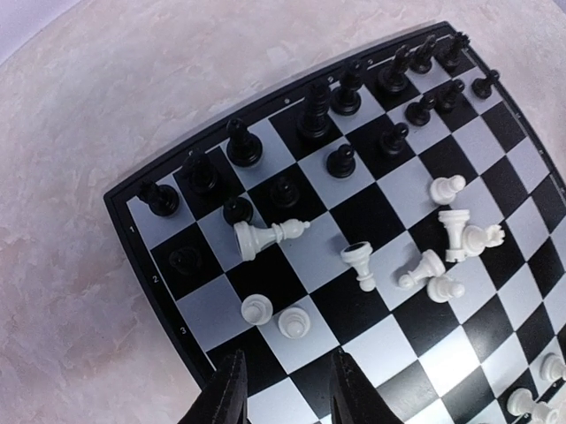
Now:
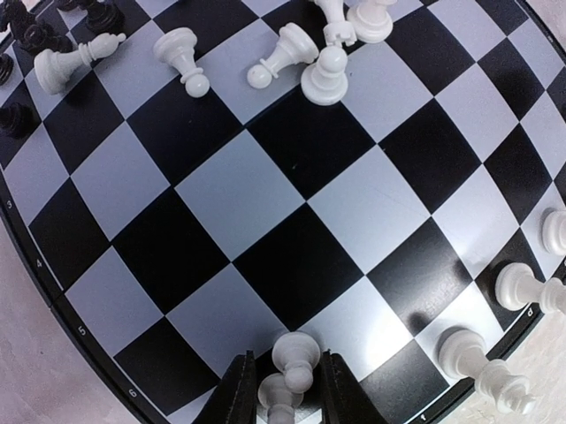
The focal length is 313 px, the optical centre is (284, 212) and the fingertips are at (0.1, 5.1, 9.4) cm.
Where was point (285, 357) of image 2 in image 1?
out of view
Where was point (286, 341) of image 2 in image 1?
out of view
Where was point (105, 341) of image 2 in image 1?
out of view
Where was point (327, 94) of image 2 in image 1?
[442, 298]
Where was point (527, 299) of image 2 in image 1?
[524, 410]
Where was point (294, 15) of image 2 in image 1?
[427, 228]
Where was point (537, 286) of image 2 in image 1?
[531, 404]
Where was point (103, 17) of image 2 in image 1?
[291, 200]
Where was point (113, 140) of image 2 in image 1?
[297, 308]
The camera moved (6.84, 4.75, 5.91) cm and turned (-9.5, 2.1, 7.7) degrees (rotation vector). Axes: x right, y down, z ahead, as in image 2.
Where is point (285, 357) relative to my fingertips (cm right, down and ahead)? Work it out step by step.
In image 1: out of view, so can't triangulate
Depth by eye ≈ 9.0 cm
Right of the camera ≈ 0.0 cm
Down from the camera ≈ 4.5 cm
Offset = (right, down, depth) - fingertips = (0.0, 4.5, 9.0) - (0.1, 5.1, 9.4) = (-0.1, -0.6, -0.4) cm
Between the fingers? yes
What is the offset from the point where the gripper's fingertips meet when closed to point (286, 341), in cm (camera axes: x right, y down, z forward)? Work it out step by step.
In image 1: out of view, so can't triangulate
Depth by eye ≈ 9.5 cm
Right of the camera ≈ 0.1 cm
Down from the camera ≈ 4.2 cm
Offset = (right, down, depth) - fingertips = (0.1, 4.2, 9.5) - (0.1, 5.1, 9.4) = (0.0, -0.9, 0.1) cm
Between the fingers? yes
